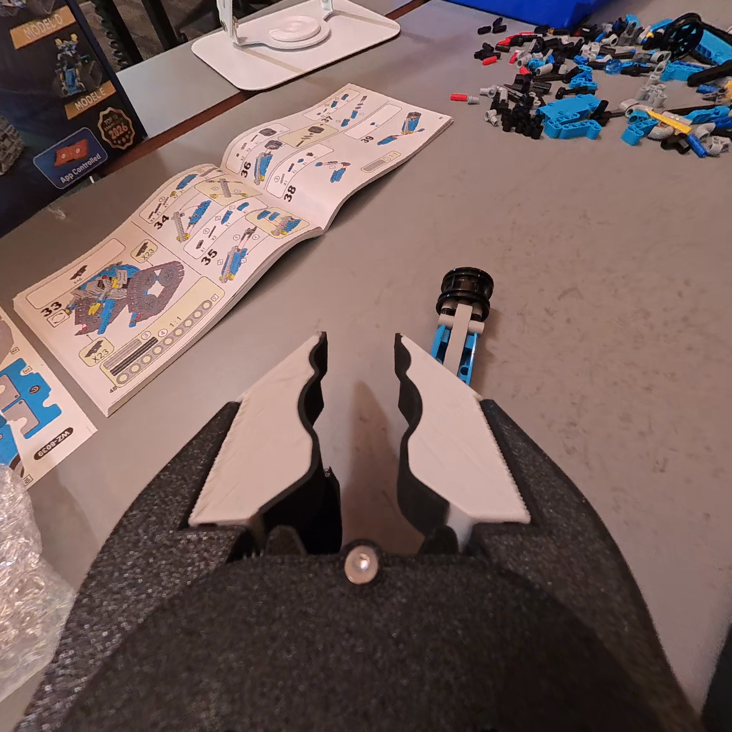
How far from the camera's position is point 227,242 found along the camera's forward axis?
21.5 centimetres

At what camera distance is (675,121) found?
261mm

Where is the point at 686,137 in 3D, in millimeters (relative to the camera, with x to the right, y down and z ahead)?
(268, -191, 257)

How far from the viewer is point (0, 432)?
0.573 feet

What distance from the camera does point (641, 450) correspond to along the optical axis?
0.157m

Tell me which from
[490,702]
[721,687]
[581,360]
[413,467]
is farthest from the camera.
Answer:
[581,360]

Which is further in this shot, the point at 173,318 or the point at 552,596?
the point at 173,318

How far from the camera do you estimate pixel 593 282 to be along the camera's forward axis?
204mm

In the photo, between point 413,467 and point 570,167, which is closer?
point 413,467

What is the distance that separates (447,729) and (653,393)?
203 mm

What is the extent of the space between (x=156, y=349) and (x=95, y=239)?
0.129m

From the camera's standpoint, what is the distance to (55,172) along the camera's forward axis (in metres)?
0.255

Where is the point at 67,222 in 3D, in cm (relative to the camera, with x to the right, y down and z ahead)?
(-24.3, -11.7, 25.1)

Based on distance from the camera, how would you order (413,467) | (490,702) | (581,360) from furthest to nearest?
(581,360) > (413,467) > (490,702)

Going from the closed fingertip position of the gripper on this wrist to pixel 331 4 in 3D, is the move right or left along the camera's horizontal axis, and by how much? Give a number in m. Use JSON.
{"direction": "left", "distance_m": 0.044}

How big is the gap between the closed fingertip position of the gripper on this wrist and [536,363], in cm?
10.5

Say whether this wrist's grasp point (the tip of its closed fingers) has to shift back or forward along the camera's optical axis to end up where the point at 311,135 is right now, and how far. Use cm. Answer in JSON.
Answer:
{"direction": "forward", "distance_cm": 12.4}

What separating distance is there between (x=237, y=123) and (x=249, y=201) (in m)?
0.143

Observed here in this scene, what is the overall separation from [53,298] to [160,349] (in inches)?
3.87

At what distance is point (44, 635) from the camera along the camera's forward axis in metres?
0.121

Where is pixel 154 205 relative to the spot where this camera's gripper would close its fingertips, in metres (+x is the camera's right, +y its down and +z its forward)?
(-0.164, -0.110, 0.086)

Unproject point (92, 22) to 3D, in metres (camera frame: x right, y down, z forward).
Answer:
(-1.873, -2.351, 2.100)

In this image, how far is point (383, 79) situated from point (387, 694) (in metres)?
0.460

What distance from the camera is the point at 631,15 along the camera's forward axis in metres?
0.372

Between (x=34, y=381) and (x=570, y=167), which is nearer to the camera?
(x=34, y=381)

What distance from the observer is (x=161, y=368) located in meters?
0.189

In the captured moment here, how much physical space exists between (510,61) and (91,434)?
511mm
